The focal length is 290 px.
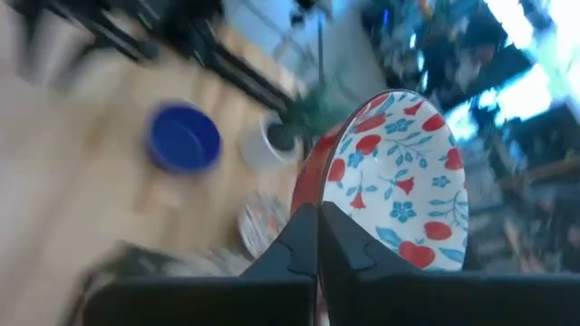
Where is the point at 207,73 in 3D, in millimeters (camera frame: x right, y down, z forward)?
(-163, -189, 608)

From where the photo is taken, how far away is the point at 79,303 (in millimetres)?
317

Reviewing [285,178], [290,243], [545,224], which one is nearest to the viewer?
[290,243]

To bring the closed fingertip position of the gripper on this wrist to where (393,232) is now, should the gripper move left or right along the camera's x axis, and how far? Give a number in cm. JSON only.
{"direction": "right", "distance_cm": 5.7}

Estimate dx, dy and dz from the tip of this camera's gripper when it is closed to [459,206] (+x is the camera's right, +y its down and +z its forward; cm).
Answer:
(9.6, 0.7, 7.2)

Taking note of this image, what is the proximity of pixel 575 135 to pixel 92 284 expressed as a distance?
400.8 centimetres

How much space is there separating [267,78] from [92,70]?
15.32 inches

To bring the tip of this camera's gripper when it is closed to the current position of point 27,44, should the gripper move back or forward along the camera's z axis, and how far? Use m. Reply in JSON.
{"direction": "forward", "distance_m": 0.169}

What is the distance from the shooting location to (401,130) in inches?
7.07

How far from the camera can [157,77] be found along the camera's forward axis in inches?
20.21

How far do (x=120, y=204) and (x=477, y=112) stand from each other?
13.165ft

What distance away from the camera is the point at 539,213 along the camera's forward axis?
9.557ft

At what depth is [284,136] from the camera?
537 mm

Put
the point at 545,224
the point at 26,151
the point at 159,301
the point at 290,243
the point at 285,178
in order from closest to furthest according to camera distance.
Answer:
1. the point at 159,301
2. the point at 290,243
3. the point at 26,151
4. the point at 285,178
5. the point at 545,224

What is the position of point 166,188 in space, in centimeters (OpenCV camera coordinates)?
(-18.1, 3.6, 44.2)

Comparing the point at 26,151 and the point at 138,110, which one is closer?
the point at 26,151

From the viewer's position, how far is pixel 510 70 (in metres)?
3.337

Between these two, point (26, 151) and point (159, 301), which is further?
point (26, 151)

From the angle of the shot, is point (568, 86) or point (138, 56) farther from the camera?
point (568, 86)

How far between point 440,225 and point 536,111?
3.940 metres

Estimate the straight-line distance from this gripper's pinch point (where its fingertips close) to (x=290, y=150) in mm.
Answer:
466

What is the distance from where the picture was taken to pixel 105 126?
0.414 meters

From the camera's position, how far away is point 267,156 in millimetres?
535

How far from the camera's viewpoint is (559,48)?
3078mm

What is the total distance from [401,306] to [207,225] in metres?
0.451

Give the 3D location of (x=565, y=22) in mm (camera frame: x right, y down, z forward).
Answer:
(2925, -1504, 3087)

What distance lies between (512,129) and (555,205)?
86.8cm
